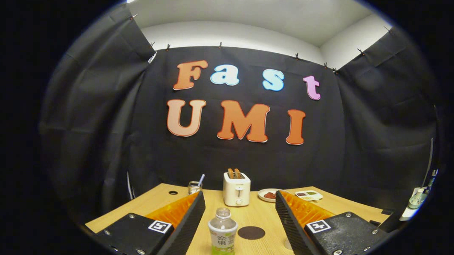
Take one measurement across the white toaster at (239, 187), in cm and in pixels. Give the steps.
True size ≈ 11.9 cm
Edge pixels: (223, 187), (250, 187)
Size in the image = 250 - 223 = 27 px
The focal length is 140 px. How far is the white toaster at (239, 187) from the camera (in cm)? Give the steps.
Distance = focal length · true size / size in the image = 140 · 11.9 / 27 = 61.7 cm
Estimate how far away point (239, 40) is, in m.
1.594
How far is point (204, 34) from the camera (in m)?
1.520
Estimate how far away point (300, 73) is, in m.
1.081
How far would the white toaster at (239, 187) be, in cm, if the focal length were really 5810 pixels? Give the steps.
Distance = focal length · true size / size in the image = 5810 · 11.9 / 27 = 2560.7 cm
